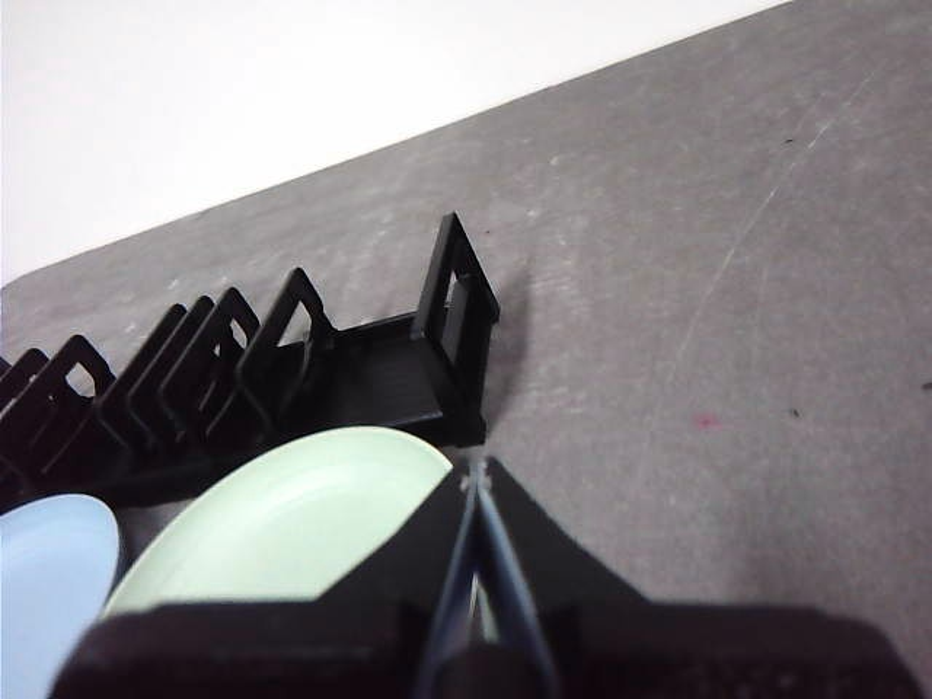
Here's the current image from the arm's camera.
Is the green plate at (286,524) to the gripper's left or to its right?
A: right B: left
B: left
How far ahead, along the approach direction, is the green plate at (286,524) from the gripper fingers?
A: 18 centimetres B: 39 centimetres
A: 18 centimetres
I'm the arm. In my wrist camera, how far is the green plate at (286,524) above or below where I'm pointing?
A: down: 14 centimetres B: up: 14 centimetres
A: down: 14 centimetres
